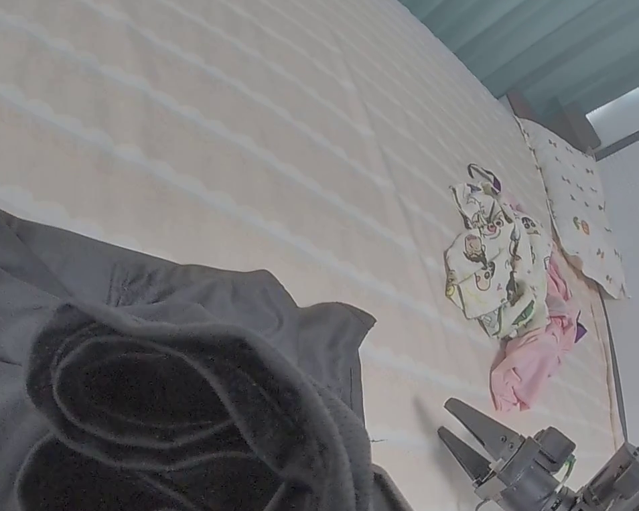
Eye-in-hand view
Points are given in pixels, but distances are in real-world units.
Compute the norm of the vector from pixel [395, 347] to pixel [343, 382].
9.4 centimeters

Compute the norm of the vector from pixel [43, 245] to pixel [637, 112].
204.9 centimeters

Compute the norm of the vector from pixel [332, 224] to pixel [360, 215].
4.9 centimeters

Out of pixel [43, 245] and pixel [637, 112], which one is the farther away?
pixel [637, 112]

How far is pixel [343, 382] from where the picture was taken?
28.1 centimeters

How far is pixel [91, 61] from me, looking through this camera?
26.9 centimeters

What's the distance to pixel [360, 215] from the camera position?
40.3 centimeters

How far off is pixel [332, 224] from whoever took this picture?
36.9 centimeters

